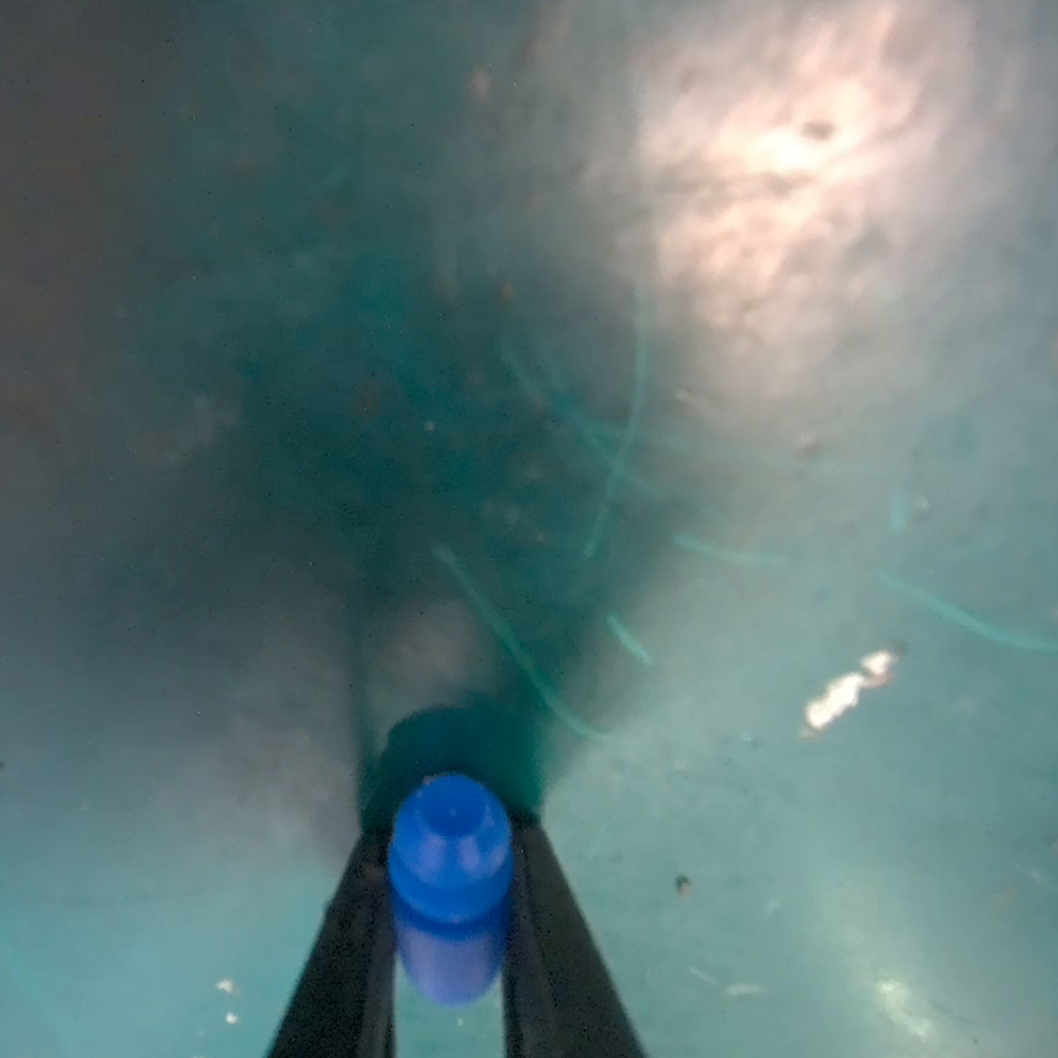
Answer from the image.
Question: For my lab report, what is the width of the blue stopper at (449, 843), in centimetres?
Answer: 1.3

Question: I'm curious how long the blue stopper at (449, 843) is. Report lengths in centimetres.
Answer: 2.8

